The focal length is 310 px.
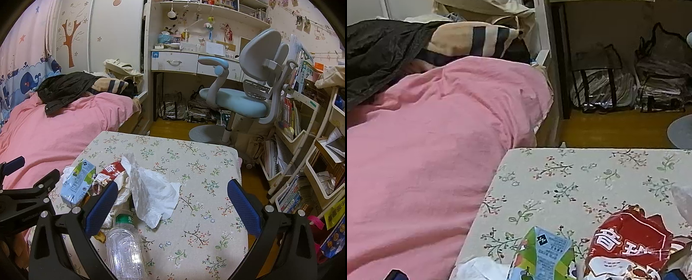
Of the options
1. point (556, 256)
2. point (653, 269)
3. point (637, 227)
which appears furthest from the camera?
point (637, 227)

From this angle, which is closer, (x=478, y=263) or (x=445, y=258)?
(x=478, y=263)

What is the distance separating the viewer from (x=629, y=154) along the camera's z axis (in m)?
0.433

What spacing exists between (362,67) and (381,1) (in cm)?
67.3

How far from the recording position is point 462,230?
35.5 cm

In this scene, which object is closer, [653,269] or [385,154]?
[653,269]

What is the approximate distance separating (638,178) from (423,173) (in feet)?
0.946

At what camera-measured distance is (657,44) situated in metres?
1.468

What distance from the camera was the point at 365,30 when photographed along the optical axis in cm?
86.9

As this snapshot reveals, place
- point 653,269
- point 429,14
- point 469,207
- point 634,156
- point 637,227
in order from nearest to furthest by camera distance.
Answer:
point 653,269, point 637,227, point 469,207, point 634,156, point 429,14

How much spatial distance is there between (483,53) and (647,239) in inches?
24.35

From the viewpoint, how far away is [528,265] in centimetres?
24.3

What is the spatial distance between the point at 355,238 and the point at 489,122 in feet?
1.051

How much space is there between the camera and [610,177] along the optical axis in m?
0.398

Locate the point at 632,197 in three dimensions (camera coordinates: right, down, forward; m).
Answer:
(0.141, 0.069, 0.363)

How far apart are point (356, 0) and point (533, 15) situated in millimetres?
817

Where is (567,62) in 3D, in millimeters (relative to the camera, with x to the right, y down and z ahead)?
(236, -392, 1503)

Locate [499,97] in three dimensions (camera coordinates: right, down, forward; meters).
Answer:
(-0.039, -0.084, 0.605)

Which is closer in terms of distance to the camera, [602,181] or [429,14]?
[602,181]

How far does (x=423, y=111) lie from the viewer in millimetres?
578

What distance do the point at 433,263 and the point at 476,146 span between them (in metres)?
0.214

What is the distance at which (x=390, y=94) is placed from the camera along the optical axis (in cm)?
60.6

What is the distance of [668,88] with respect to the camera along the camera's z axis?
140.4 centimetres
